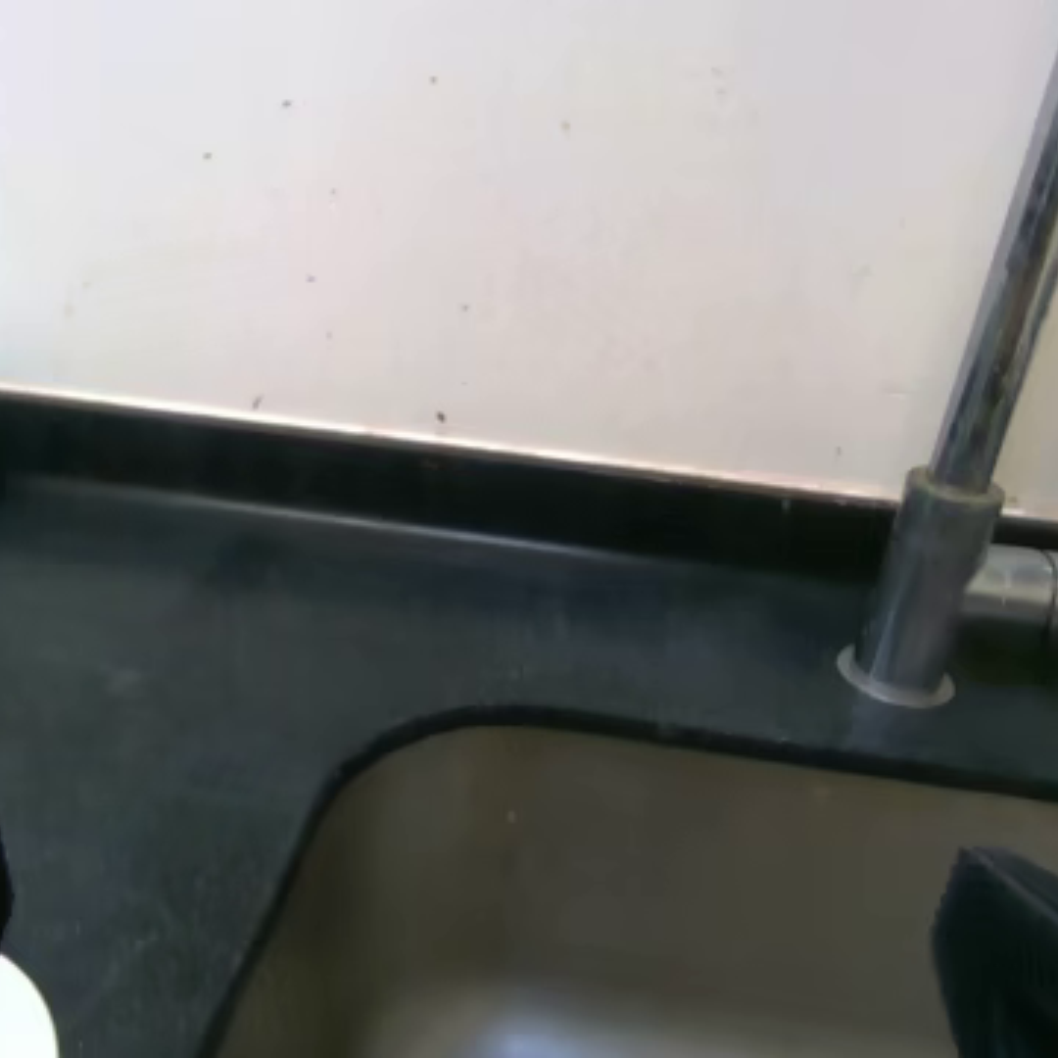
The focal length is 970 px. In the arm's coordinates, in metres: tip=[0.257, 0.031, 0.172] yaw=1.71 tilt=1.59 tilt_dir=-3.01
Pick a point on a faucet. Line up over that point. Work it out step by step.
Faucet: pixel (1003, 386)
Spot straight below the gripper: below the picture
Offset right in the picture ≈ 0.190 m
Offset up in the picture ≈ 0.264 m
Picture right, in the arm's axes = (cos(yaw), sin(yaw)) = (cos(1.71), sin(1.71)) = (-0.139, 0.990)
Picture up, in the arm's axes = (-sin(yaw), cos(yaw)) = (-0.990, -0.139)
Move = offset right × picture right + offset up × picture up = 0.190 × (-0.139, 0.990) + 0.264 × (-0.990, -0.139) = (-0.288, 0.151) m
New position = tip + move = (0.257, 0.031) + (-0.288, 0.151) = (-0.031, 0.182) m
Length of the move = √((-0.288)² + 0.151²) = 0.325 m
Lined up before the move (within 0.02 m)? 0.325 ≥ 0.02, so no
